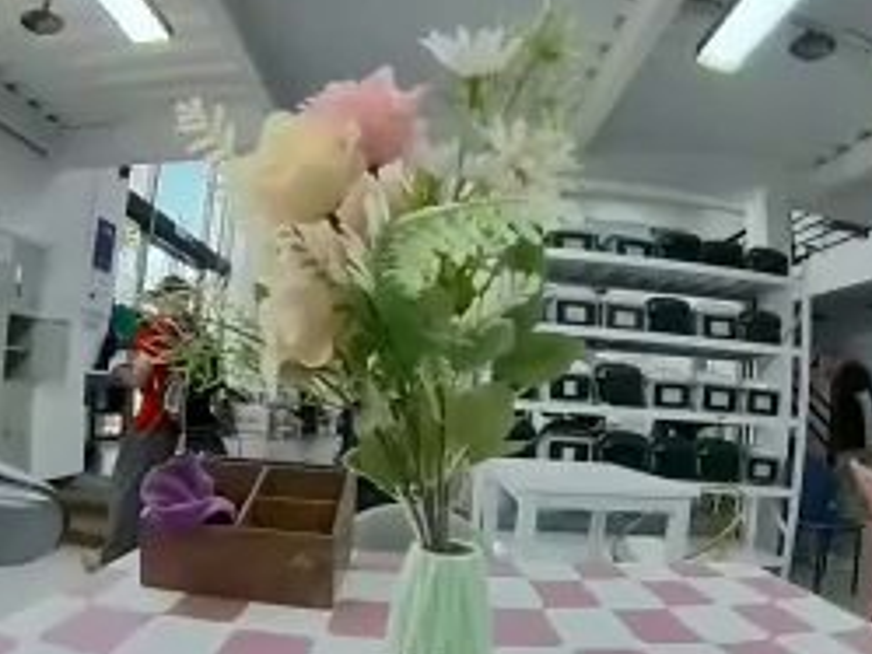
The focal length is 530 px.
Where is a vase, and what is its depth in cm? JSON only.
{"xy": [443, 606], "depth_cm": 23.8}
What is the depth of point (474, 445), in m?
0.225
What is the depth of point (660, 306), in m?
2.807
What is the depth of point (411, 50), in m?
2.583
